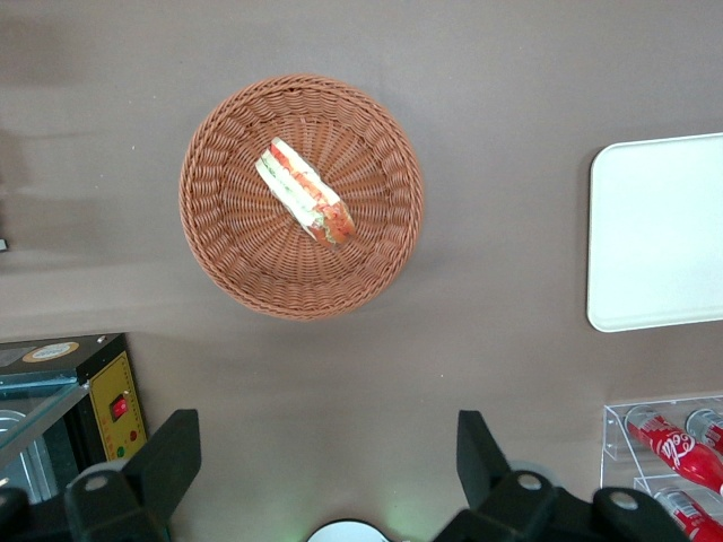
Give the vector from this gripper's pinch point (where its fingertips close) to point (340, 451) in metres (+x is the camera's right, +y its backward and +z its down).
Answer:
(-0.025, -0.511, 0.217)

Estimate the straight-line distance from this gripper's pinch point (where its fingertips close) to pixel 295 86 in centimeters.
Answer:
43.5

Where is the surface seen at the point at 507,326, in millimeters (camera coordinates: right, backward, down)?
(208, -635, 73)

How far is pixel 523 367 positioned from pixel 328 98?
0.465m

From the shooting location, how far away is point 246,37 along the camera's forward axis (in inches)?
20.85

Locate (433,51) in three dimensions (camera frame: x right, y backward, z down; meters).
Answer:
(0.085, -0.541, -0.280)

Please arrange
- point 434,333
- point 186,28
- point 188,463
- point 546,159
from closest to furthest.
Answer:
1. point 188,463
2. point 186,28
3. point 546,159
4. point 434,333

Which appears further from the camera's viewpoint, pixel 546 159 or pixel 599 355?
pixel 599 355

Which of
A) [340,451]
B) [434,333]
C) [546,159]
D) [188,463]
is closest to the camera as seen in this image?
[188,463]

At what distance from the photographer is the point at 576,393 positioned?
2.184ft

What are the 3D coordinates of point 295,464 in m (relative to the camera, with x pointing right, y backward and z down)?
(-0.108, -0.678, 0.292)

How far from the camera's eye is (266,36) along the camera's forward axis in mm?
530

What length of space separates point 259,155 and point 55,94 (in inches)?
10.14

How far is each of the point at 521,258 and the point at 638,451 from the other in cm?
36.7

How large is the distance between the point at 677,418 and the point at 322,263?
1.976 feet

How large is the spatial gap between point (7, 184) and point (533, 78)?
687mm

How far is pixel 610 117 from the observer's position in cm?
56.8

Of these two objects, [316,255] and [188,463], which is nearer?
[188,463]

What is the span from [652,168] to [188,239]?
2.009 feet

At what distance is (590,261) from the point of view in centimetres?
61.3

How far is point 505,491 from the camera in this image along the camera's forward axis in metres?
0.101

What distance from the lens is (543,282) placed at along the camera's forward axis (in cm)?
62.0

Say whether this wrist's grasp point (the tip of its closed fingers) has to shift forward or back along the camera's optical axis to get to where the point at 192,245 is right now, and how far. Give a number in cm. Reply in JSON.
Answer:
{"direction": "forward", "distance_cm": 36.8}

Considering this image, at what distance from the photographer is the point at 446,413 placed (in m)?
0.666

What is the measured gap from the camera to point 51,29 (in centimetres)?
52.1

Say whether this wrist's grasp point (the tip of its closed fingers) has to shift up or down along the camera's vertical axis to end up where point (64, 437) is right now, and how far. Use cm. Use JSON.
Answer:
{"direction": "down", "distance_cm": 13.1}
